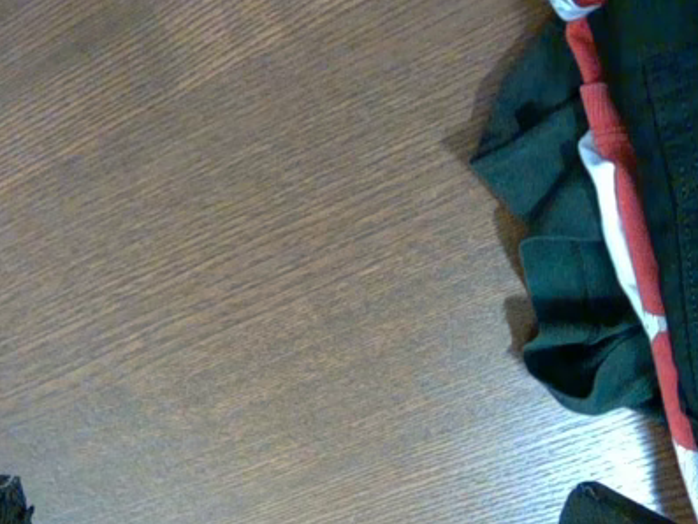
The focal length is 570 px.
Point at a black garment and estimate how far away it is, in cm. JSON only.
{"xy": [586, 354], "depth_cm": 24.0}
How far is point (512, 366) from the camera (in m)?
0.256
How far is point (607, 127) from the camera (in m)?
0.218
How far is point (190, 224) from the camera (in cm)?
26.4
